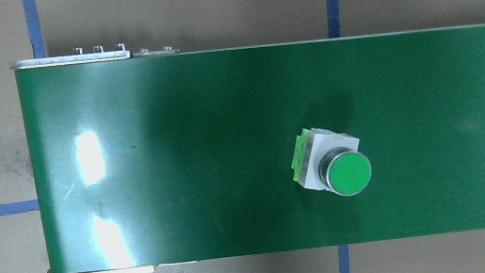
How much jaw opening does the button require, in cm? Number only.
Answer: 2.7
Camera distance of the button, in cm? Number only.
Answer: 26.2
